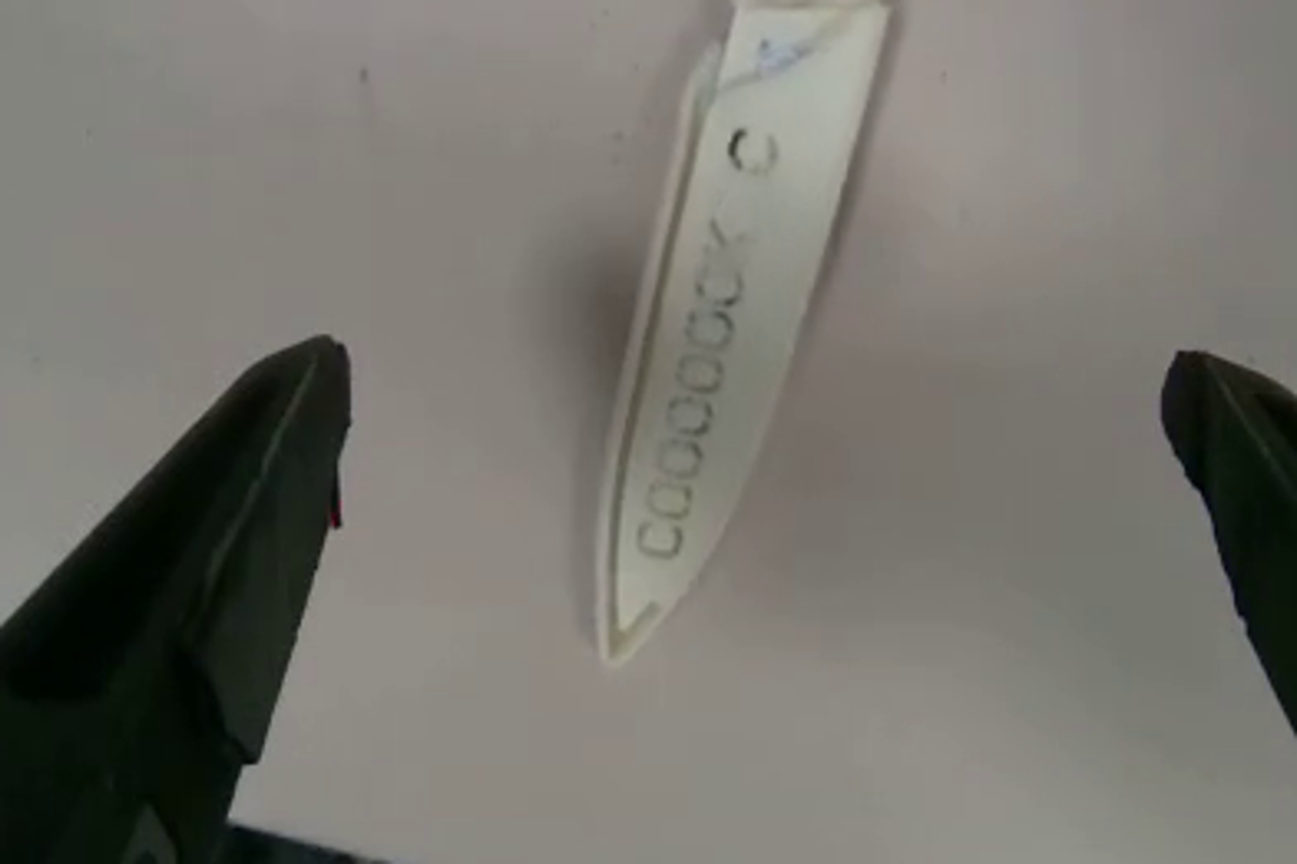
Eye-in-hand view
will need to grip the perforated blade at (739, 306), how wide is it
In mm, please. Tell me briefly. The breadth of the perforated blade at (739, 306) is about 24 millimetres.
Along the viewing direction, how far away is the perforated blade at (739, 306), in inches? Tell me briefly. The perforated blade at (739, 306) is at a depth of 6.7 inches.
